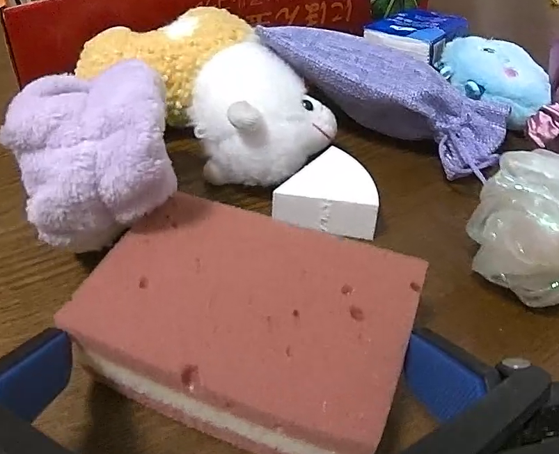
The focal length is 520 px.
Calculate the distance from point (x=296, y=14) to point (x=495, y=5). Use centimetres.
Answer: 27.8
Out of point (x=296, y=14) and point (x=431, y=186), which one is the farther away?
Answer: point (x=296, y=14)
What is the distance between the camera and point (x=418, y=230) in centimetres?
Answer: 22.7
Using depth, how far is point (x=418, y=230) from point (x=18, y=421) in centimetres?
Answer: 18.8
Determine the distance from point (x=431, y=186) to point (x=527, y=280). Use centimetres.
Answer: 8.3
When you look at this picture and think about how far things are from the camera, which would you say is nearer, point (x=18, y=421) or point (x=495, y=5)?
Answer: point (x=18, y=421)
